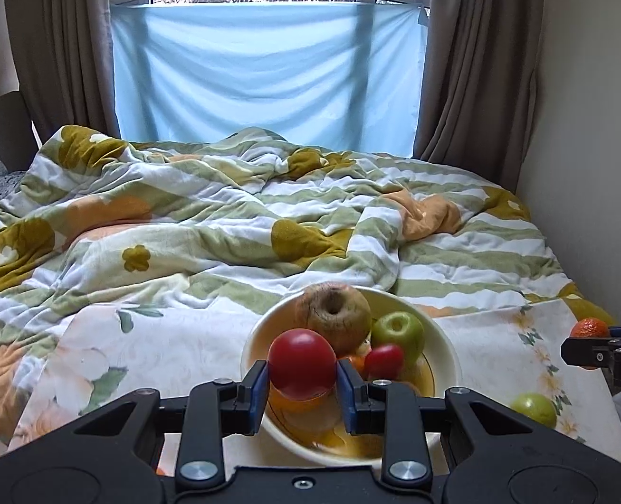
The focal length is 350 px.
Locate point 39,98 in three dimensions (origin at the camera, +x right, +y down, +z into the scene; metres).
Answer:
(-1.153, -0.707, 1.093)

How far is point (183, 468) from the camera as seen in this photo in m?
0.057

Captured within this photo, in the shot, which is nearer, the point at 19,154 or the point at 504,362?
the point at 504,362

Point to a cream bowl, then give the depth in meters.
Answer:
[445, 351], 0.315 meters

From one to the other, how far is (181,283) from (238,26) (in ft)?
3.633

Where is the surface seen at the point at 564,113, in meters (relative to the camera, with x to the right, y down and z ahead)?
(0.855, -0.497, 0.907)

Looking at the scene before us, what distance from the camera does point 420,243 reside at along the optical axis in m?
0.849

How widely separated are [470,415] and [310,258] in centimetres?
65.2

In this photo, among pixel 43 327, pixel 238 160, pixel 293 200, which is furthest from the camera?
pixel 238 160

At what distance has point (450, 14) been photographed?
0.986 metres

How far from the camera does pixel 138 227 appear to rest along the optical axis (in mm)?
755

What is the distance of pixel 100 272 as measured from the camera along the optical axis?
657mm

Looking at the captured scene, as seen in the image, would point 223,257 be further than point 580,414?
Yes

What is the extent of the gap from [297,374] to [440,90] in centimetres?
137.6

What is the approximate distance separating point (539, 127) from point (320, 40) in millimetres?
906

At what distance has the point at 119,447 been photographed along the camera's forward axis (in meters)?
0.060

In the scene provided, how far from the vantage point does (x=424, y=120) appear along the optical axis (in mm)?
1310

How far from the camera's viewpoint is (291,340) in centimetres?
13.8
